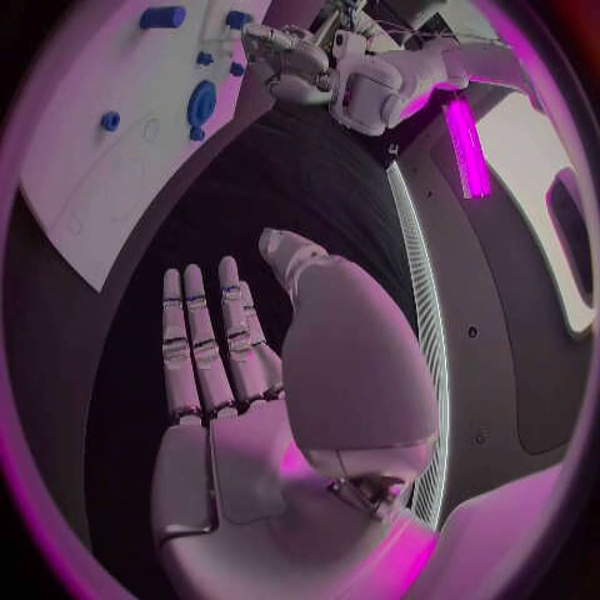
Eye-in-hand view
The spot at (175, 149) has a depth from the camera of 17.4 cm.
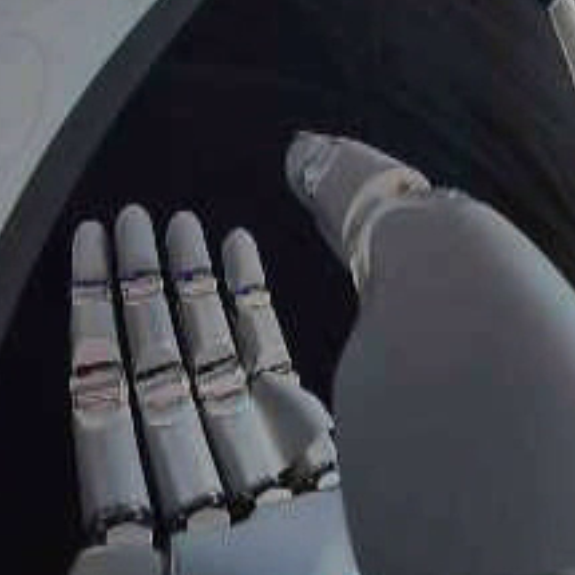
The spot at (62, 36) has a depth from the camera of 18.4 cm.
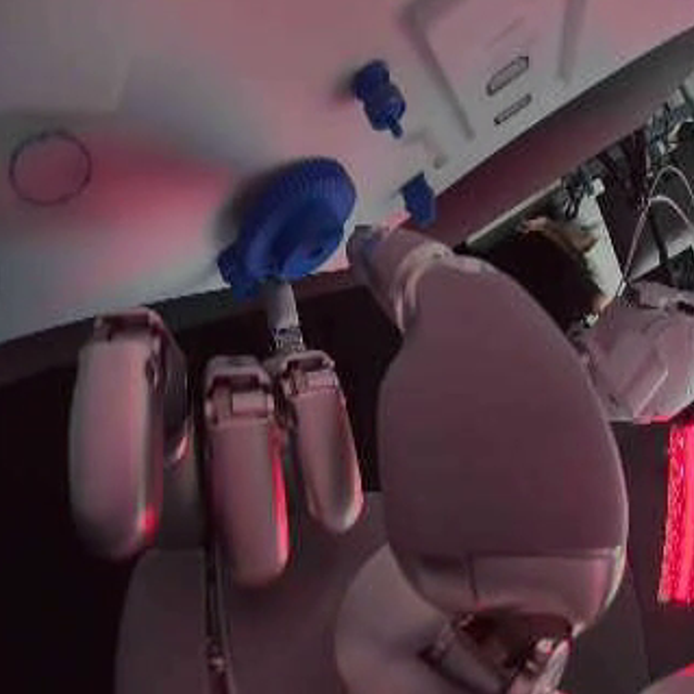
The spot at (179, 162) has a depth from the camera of 8.0 cm.
